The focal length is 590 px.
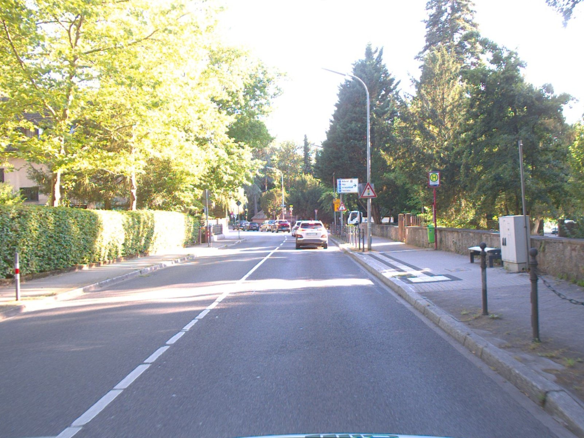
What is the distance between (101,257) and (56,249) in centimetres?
432

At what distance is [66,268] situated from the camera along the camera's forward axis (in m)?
18.7

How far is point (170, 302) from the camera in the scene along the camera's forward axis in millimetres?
12171

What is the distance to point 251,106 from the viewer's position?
49685 millimetres

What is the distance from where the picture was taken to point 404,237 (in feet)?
117

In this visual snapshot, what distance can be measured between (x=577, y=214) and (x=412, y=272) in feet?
22.3

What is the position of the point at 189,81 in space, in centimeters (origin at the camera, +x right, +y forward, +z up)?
(-399, 2335, 516)

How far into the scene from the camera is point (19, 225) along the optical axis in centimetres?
1544

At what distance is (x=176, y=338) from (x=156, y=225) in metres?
21.6

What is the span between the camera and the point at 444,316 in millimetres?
9049

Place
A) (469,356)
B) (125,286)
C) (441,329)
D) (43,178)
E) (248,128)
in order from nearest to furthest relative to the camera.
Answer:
(469,356) < (441,329) < (125,286) < (43,178) < (248,128)

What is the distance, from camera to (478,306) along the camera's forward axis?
9.75m

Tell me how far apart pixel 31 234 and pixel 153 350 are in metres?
10.2

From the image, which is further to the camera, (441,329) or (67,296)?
(67,296)

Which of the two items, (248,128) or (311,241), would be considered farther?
(248,128)

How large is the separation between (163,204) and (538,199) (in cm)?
2437

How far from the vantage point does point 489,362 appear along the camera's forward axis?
21.4 ft

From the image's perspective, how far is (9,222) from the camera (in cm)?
1514

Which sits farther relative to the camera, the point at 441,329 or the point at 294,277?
the point at 294,277

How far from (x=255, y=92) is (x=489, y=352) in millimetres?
45014

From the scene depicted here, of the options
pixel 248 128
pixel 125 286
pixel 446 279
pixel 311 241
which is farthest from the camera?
pixel 248 128

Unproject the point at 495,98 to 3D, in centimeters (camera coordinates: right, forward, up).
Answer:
(799, 2276, 453)

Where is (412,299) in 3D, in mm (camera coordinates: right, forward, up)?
(2372, 11496, -1502)
